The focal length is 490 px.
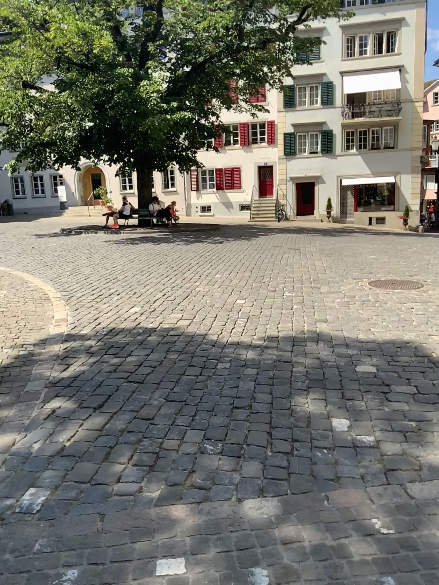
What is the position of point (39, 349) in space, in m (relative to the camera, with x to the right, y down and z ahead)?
(-1.78, 0.58, 4.78)

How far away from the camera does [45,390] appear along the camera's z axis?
12.5 feet

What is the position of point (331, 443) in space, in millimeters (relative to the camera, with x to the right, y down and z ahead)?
(665, 913, 2914)

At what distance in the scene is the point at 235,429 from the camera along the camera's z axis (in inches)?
122

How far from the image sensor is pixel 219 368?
4156 mm

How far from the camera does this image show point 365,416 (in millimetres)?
3248

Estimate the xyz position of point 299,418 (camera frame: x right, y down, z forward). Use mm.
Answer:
(526, 848, 3240)

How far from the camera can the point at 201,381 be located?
3871 millimetres

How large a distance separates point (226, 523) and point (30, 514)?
3.11ft

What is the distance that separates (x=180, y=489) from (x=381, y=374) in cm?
210

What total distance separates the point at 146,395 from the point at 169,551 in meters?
1.66

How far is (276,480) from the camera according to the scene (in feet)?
8.38

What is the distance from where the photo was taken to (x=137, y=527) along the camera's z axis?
2.19 metres

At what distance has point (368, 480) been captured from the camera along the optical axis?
254cm

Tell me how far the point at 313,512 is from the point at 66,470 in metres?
1.35

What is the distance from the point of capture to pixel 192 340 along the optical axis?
4.89 meters

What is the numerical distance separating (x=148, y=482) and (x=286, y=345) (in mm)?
2402
